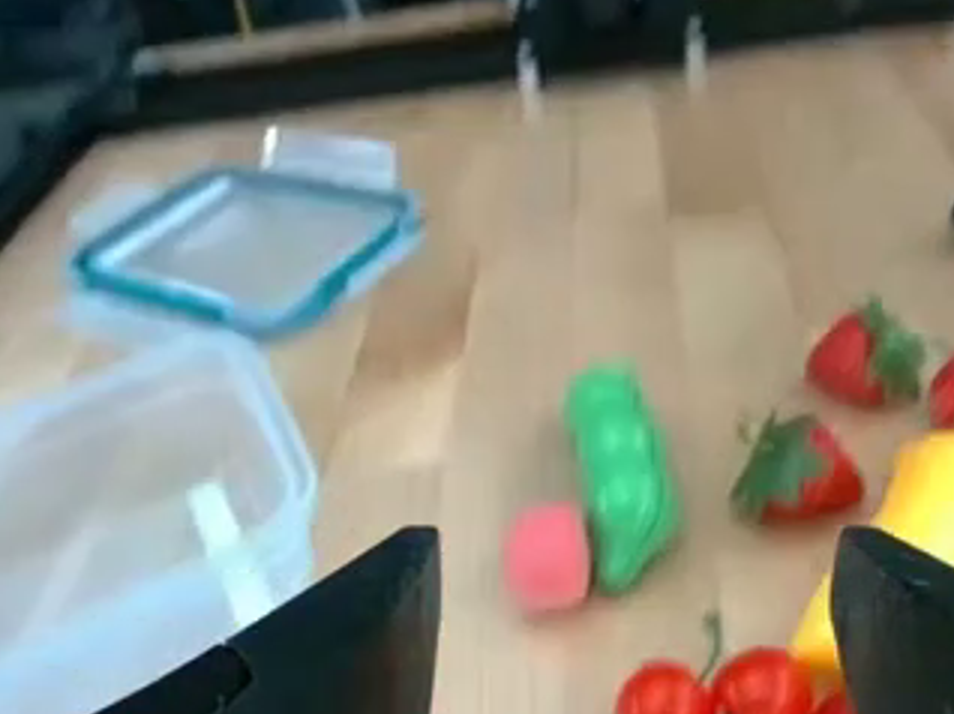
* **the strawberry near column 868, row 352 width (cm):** 3.8
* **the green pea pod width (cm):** 2.7
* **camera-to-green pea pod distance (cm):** 30.0
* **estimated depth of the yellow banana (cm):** 26.7
